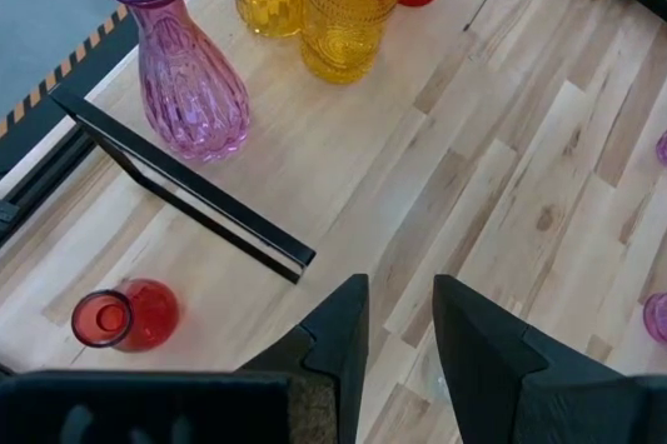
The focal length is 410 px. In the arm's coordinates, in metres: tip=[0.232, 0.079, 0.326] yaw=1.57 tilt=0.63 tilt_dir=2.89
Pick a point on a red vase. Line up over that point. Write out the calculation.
Red vase: at (125, 314)
Where the gripper would land: (325, 320)
Error right in the picture ≈ -0.161 m
Error up in the picture ≈ 0.002 m
Picture right, in the arm's axes = (cos(yaw), sin(yaw)) = (cos(1.57), sin(1.57)) = (0.001, 1.000)
Picture up, in the arm's axes = (-sin(yaw), cos(yaw)) = (-1.000, 0.001)
Move = error right · picture right + error up · picture up = -0.161 · (0.001, 1.000) + 0.002 · (-1.000, 0.001) = (-0.002, -0.161) m
Goal = tip + move = (0.232, 0.079) + (-0.002, -0.161) = (0.230, -0.082) m
Length of the move = √((-0.002)² + (-0.161)²) = 0.161 m
Lined up to begin with (within 0.02 m)? 0.161 ≥ 0.02, so no
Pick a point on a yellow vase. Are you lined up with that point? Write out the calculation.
Yellow vase: at (346, 18)
Where the gripper would land: (325, 320)
Error right in the picture ≈ -0.006 m, after correcting for the viewing angle (in raw pixels, the point is right of the landing spot)
Error up in the picture ≈ 0.182 m
Picture right, in the arm's axes = (cos(yaw), sin(yaw)) = (cos(1.57), sin(1.57)) = (0.001, 1.000)
Picture up, in the arm's axes = (-sin(yaw), cos(yaw)) = (-1.000, 0.001)
Move = error right · picture right + error up · picture up = -0.006 · (0.001, 1.000) + 0.182 · (-1.000, 0.001) = (-0.182, -0.006) m
Goal = tip + move = (0.232, 0.079) + (-0.182, -0.006) = (0.050, 0.073) m
Length of the move = √((-0.182)² + (-0.006)²) = 0.182 m
Lined up (within 0.02 m)? 0.182 ≥ 0.02, so no
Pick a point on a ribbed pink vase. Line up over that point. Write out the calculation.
Ribbed pink vase: at (193, 86)
Where the gripper would land: (325, 320)
Error right in the picture ≈ -0.094 m
Error up in the picture ≈ 0.127 m
Picture right, in the arm's axes = (cos(yaw), sin(yaw)) = (cos(1.57), sin(1.57)) = (0.001, 1.000)
Picture up, in the arm's axes = (-sin(yaw), cos(yaw)) = (-1.000, 0.001)
Move = error right · picture right + error up · picture up = -0.094 · (0.001, 1.000) + 0.127 · (-1.000, 0.001) = (-0.127, -0.094) m
Goal = tip + move = (0.232, 0.079) + (-0.127, -0.094) = (0.105, -0.015) m
Length of the move = √((-0.127)² + (-0.094)²) = 0.158 m
Lined up to begin with (within 0.02 m)? 0.158 ≥ 0.02, so no
